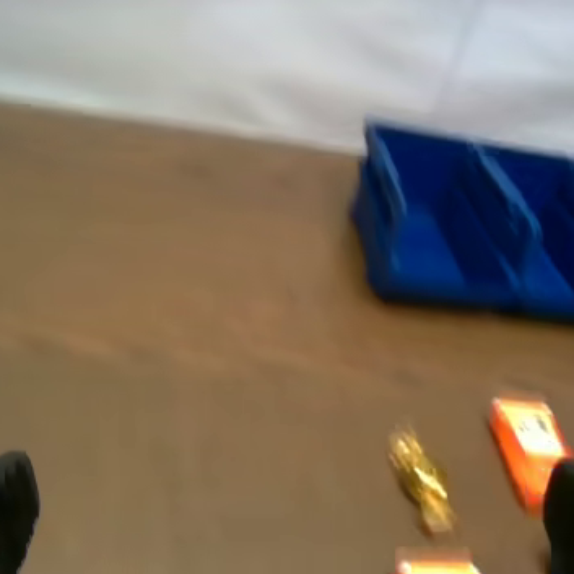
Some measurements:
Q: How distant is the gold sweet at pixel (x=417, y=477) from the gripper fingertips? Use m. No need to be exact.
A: 0.20 m
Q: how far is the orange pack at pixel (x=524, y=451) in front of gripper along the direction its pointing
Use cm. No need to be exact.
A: 16 cm
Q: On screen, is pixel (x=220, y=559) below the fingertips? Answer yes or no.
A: yes
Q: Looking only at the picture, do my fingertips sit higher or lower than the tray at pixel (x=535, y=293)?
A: lower
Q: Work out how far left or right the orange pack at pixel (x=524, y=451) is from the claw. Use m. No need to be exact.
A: right: 0.13 m
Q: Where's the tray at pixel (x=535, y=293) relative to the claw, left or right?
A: right
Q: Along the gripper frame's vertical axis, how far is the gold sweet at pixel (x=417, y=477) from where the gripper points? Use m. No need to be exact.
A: down: 0.13 m
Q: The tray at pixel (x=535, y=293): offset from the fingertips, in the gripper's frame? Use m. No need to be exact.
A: right: 0.17 m; down: 0.09 m; forward: 0.28 m
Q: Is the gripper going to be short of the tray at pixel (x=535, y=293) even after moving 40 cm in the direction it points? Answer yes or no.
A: no
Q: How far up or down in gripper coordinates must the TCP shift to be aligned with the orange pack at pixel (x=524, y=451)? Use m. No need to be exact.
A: down: 0.14 m
